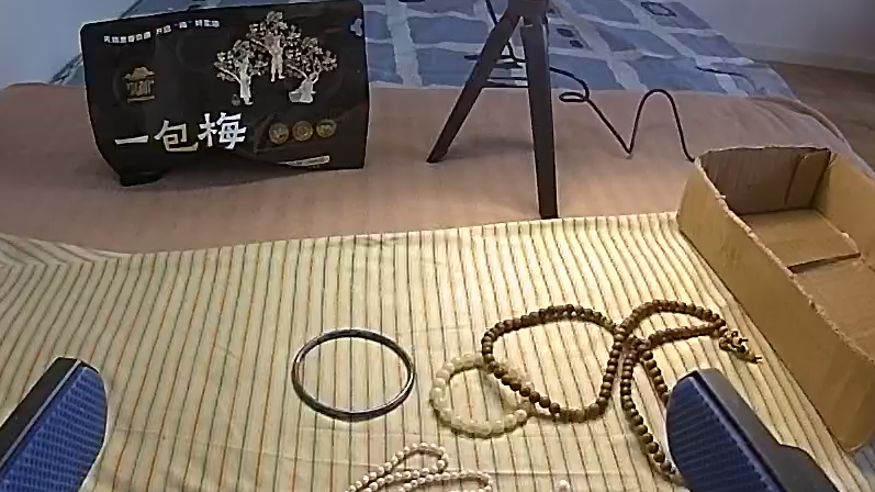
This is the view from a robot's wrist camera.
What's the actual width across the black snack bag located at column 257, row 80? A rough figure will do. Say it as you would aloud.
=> Twelve centimetres.
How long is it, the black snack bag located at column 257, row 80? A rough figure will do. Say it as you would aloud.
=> Twenty-three centimetres.
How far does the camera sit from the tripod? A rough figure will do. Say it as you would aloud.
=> Fifty-one centimetres.
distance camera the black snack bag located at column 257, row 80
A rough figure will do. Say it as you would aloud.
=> Fifty-four centimetres.
